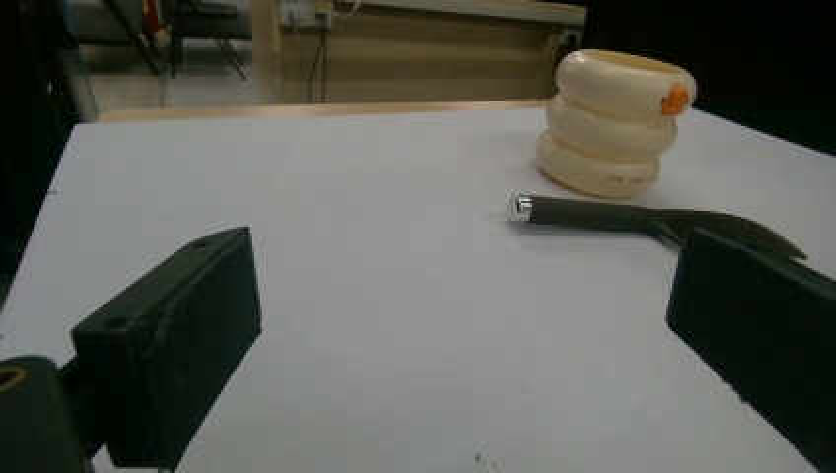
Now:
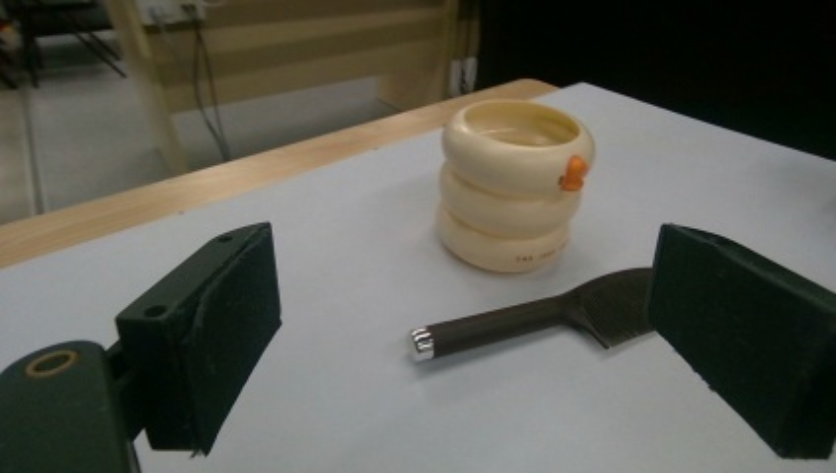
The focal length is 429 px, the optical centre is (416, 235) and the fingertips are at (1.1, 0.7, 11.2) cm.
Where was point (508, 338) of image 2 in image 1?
[595, 226]
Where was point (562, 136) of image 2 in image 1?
[667, 71]
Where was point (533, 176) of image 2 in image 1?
[638, 95]
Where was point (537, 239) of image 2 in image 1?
[629, 165]
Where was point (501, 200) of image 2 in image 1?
[604, 118]
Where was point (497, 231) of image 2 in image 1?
[595, 150]
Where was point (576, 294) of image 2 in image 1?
[661, 212]
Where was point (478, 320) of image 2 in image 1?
[572, 203]
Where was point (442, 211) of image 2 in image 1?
[543, 142]
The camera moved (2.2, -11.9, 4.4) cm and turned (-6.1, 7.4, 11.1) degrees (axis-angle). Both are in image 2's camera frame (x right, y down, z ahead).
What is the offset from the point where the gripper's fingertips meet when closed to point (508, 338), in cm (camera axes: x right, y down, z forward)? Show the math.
In image 1: (595, 226)
Lens distortion: small
Corrected for the turn = (595, 226) rotated by (6.1, -7.4, -11.1) degrees = (526, 154)
Shift in y = 154 - 338 = -184 px
Pixels from centre = 154 - 235 = -81 px
Depth = (focal length * move down - pixels from centre * move ahead) / shift = (429 * (-11.9) - (-81) * 4.4) / (-184) = (-5105.1 - (-356.4)) / (-184) = -4748.7 / (-184) = 25.8 cm
Right of the camera = (x - centre x) * depth / focal length = (508 - 416) * 25.8 / 429 = 5.5 cm
Down from the camera = (y - centre y) * depth / focal length = (338 - 235) * 25.8 / 429 = 6.2 cm
From the fingertips = (right, down, depth) - fingertips = (5.5, 6.2, 25.8) - (1.1, 0.7, 11.2) = (4.4, 5.5, 14.6) cm
Would the fingertips close on that exact spot? no
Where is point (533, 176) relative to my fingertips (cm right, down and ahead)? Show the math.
In image 1: (638, 95)
Lens distortion: small
Corrected for the turn = (638, 95) rotated by (6.1, -7.4, -11.1) degrees = (546, 16)
Shift in y = 16 - 176 = -160 px
Pixels from centre = 16 - 235 = -219 px
Depth = (focal length * move down - pixels from centre * move ahead) / shift = (429 * (-11.9) - (-219) * 4.4) / (-160) = (-5105.1 - (-963.6)) / (-160) = -4141.5 / (-160) = 25.9 cm
Right of the camera = (x - centre x) * depth / focal length = (533 - 416) * 25.9 / 429 = 7.1 cm
Down from the camera = (y - centre y) * depth / focal length = (176 - 235) * 25.9 / 429 = -3.6 cm
From the fingertips = (right, down, depth) - fingertips = (7.1, -3.6, 25.9) - (1.1, 0.7, 11.2) = (6.0, -4.3, 14.7) cm
Would the fingertips close on that exact spot? no
